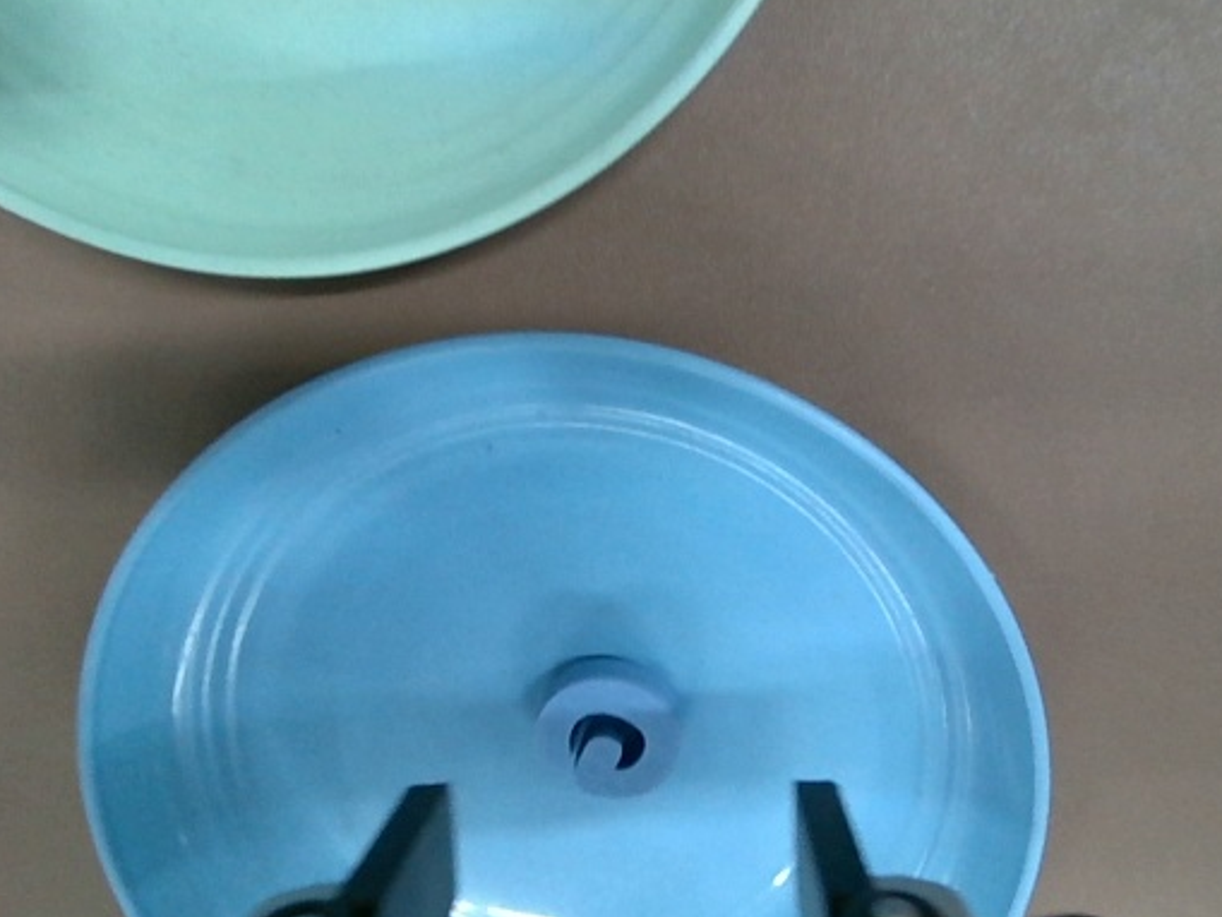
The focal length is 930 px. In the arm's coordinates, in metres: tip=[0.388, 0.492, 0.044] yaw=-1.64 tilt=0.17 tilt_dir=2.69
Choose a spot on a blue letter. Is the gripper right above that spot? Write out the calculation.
Blue letter: pixel (606, 728)
Where the gripper would land: (640, 727)
Offset right in the image ≈ -0.007 m
Offset up in the image ≈ -0.001 m
Image right, in the arm's axes = (cos(yaw), sin(yaw)) = (cos(-1.64), sin(-1.64)) = (-0.069, -0.998)
Image up, in the arm's axes = (-sin(yaw), cos(yaw)) = (0.998, -0.069)
Move = offset right × image right + offset up × image up = -0.007 × (-0.069, -0.998) + (-0.001) × (0.998, -0.069) = (-0.001, 0.007) m
Goal = tip + move = (0.388, 0.492) + (-0.001, 0.007) = (0.387, 0.499) m
Length of the move = √((-0.001)² + 0.007²) = 0.007 m
Lined up (within 0.02 m)? 0.007 < 0.02, so yes
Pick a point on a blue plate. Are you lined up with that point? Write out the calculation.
Blue plate: pixel (342, 598)
Where the gripper would land: (640, 727)
Offset right in the image ≈ -0.062 m
Offset up in the image ≈ 0.027 m
Image right, in the arm's axes = (cos(yaw), sin(yaw)) = (cos(-1.64), sin(-1.64)) = (-0.069, -0.998)
Image up, in the arm's axes = (-sin(yaw), cos(yaw)) = (0.998, -0.069)
Move = offset right × image right + offset up × image up = -0.062 × (-0.069, -0.998) + 0.027 × (0.998, -0.069) = (0.031, 0.060) m
Goal = tip + move = (0.388, 0.492) + (0.031, 0.060) = (0.419, 0.552) m
Length of the move = √(0.031² + 0.060²) = 0.068 m
Lined up (within 0.02 m)? 0.068 ≥ 0.02, so no
